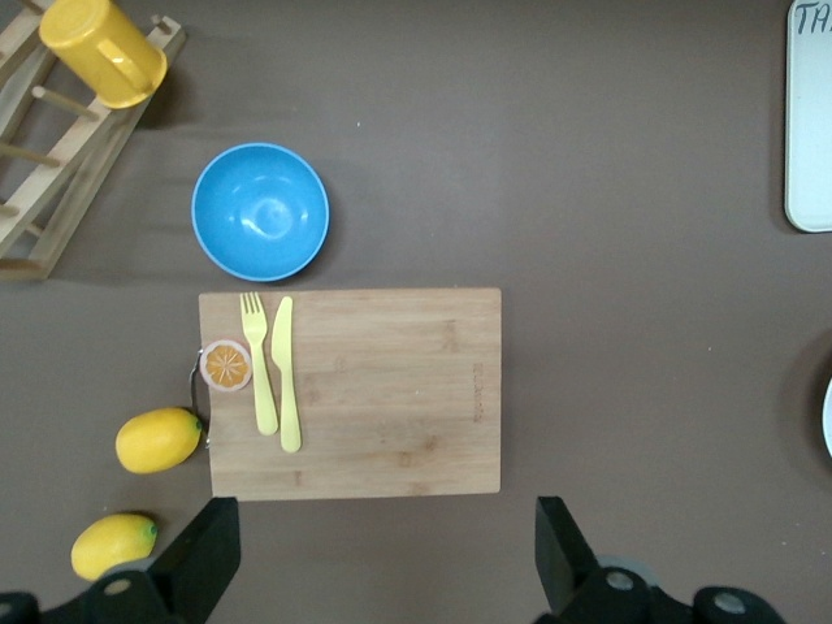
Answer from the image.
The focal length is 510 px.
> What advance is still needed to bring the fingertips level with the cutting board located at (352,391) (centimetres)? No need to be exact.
39 centimetres
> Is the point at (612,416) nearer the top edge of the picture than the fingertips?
yes
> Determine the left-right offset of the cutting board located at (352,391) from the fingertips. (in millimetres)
65 millimetres to the left
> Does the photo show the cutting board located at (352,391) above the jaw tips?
yes
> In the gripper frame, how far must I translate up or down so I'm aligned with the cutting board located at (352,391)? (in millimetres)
55 millimetres down
